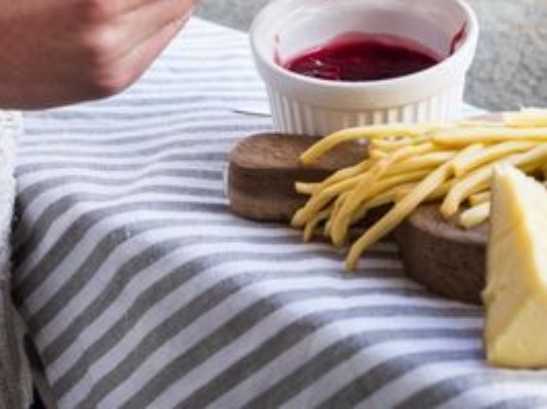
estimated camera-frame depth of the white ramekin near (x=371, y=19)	30 in
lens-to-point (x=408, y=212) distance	26 in
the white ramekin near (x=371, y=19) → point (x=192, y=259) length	6 in
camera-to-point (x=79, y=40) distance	24 in
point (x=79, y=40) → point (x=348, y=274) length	5 in
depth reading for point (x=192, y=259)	27 in
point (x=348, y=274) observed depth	26 in
